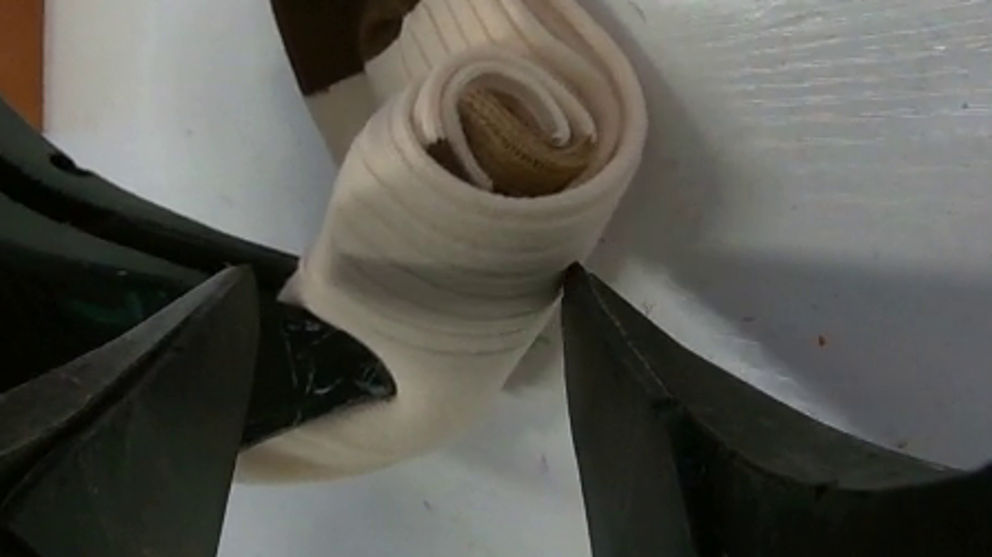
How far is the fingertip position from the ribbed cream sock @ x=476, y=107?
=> 0.034 meters in a straight line.
